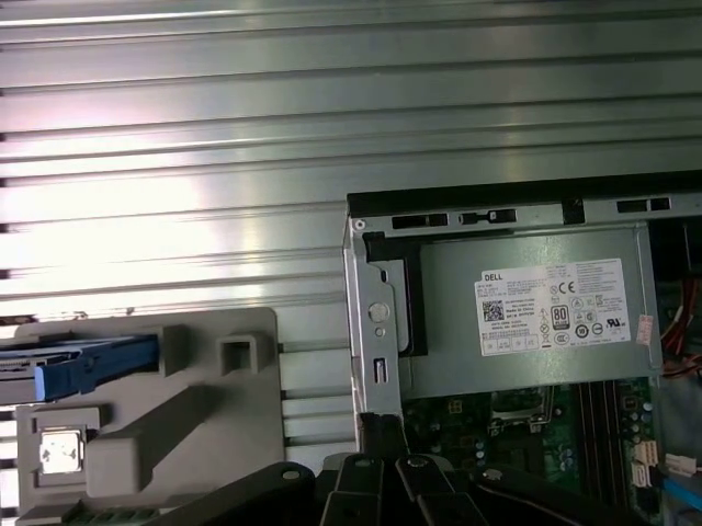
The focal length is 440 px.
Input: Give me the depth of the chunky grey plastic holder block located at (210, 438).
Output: Approximately 35.9 cm.
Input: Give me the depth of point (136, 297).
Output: Approximately 36.9 cm.
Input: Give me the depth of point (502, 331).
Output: Approximately 21.7 cm.
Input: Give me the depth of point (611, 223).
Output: Approximately 21.6 cm.
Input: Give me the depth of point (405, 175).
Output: Approximately 38.1 cm.
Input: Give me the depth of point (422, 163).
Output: Approximately 38.2 cm.
